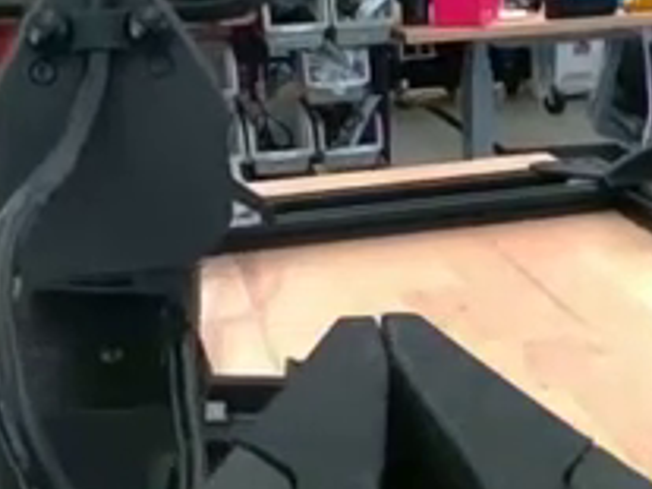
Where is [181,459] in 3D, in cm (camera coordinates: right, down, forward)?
(-4.1, 5.9, 28.7)

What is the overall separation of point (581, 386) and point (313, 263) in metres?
0.259

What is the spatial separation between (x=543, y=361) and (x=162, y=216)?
1.228ft

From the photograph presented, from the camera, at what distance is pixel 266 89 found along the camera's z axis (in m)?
2.511

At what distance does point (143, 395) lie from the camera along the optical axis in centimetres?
28.3

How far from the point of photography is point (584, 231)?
0.801 meters

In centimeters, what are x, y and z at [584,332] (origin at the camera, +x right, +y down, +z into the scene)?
(15.3, 5.2, 62.2)

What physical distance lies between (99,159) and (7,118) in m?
0.025

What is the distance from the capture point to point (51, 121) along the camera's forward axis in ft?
0.825

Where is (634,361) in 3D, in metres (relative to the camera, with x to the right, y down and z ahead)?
(0.171, 0.064, 0.582)

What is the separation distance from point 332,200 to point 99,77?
61.8 centimetres

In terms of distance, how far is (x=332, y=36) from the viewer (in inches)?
95.37

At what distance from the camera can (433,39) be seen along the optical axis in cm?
249.6

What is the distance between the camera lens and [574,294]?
26.88 inches

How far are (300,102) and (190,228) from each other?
2269 millimetres

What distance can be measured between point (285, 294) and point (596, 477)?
2.101 ft

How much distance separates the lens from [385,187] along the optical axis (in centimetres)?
88.9

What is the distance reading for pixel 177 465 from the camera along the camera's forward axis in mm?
286
